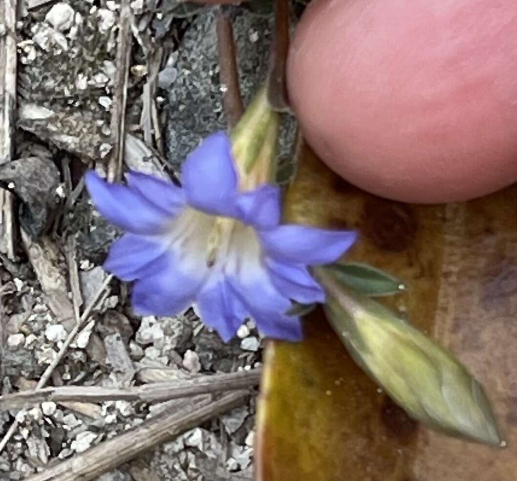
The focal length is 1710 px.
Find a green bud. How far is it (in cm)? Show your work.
Position in the image: (410, 364)
Edge pixels: (317, 273), (498, 444)
Apparent span = sqrt((498 - 317)^2 + (444 - 273)^2) = 249 px
Real span: about 1.5 cm
Distance from the camera = focal length * real span / apparent span = 1710 * 1.5 / 249 = 10.3 cm
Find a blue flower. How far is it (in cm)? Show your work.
Position in the image: (214, 246)
Edge pixels: (88, 188), (323, 294)
Apparent span = sqrt((323 - 88)^2 + (294 - 188)^2) = 258 px
Real span: about 1.6 cm
Distance from the camera = focal length * real span / apparent span = 1710 * 1.6 / 258 = 10.6 cm
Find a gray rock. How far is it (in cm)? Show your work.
Position in the image: (205, 83)
Edge pixels: (168, 159), (249, 13)
Apparent span = sqrt((249 - 168)^2 + (159 - 13)^2) = 167 px
Real span: about 1.3 cm
Distance from the camera = focal length * real span / apparent span = 1710 * 1.3 / 167 = 13.3 cm
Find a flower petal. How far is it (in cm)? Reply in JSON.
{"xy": [306, 244], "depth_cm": 10.0}
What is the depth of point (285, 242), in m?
0.10
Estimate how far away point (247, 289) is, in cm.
10.4
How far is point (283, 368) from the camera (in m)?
0.11
